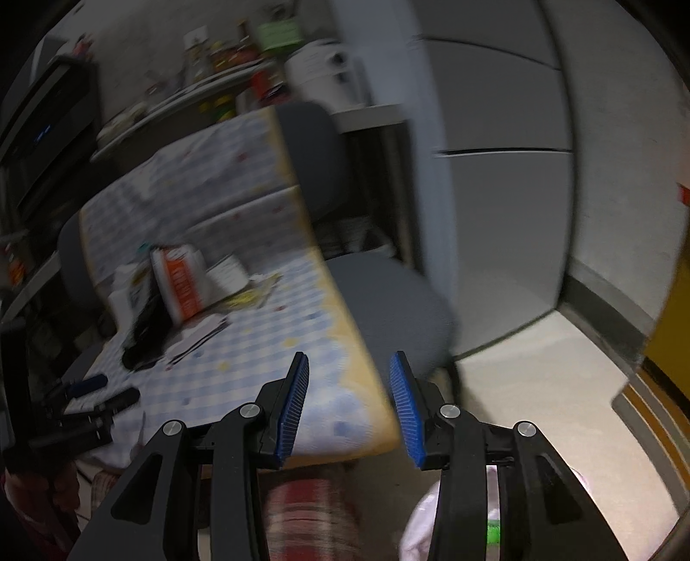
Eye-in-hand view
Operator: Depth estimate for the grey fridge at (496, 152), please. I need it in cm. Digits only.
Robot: 48.6
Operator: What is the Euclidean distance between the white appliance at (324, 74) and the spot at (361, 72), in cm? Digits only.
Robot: 15.4
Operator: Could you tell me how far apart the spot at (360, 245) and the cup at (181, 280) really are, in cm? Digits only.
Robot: 53.4
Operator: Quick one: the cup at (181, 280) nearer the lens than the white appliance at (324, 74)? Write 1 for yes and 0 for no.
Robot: 1
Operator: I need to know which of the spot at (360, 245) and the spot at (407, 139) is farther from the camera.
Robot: spot at (360, 245)
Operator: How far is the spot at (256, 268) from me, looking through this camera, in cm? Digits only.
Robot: 55.1
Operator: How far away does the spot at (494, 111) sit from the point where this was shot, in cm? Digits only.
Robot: 43.1
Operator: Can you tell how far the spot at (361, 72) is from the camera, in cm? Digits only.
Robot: 65.5
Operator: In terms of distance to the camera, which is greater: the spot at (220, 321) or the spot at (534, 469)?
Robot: spot at (220, 321)
